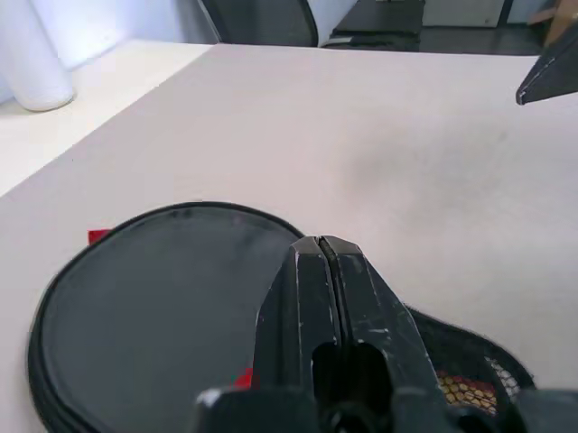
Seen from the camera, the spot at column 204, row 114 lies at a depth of 17.0 inches.
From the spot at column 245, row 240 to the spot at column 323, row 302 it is 7.8 inches.
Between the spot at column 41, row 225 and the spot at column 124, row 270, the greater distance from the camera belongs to the spot at column 41, row 225.
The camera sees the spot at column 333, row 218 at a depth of 11.0 inches.
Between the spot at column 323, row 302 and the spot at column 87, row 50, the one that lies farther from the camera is the spot at column 87, row 50.
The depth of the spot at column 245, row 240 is 10.3 inches.
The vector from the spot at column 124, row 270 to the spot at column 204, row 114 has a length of 9.7 inches.
